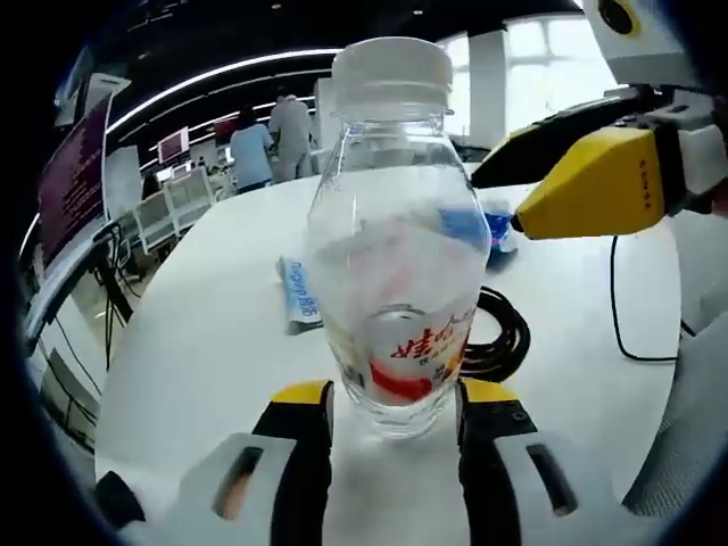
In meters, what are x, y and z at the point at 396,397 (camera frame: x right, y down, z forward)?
(0.003, 0.045, 0.086)

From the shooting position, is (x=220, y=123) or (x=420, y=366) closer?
(x=420, y=366)

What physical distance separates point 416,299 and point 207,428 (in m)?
0.19

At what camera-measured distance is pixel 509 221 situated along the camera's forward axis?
281 millimetres

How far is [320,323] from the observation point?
213mm

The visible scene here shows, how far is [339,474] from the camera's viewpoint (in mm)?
106

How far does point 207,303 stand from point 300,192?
52.7cm

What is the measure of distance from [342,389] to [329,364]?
2.6cm

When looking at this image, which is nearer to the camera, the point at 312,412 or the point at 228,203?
the point at 312,412

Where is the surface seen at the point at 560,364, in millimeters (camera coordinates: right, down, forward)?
(144, 70, 155)

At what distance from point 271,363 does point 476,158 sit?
3.02 m

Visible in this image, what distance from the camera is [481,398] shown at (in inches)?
3.35

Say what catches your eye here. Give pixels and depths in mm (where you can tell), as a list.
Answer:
- upright clear plastic bottle (397,240)
- coiled black cable (504,337)
- white table (215,329): 206 mm

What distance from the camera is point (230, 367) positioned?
16.8 cm

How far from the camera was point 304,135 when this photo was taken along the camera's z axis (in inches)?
84.56

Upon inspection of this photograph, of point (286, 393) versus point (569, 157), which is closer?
point (569, 157)

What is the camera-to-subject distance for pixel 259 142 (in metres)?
1.91

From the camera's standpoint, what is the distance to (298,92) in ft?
13.74
